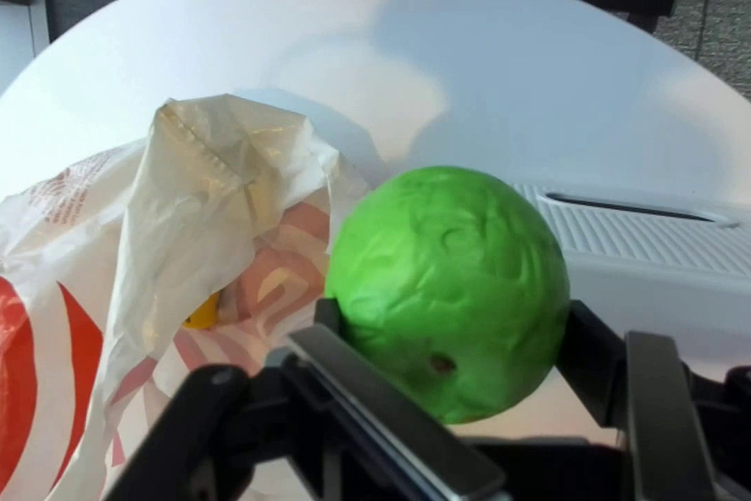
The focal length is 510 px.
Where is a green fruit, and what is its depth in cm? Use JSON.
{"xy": [447, 284], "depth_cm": 12.7}
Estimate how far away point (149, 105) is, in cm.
44.6
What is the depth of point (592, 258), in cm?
22.6
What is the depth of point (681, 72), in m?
0.328
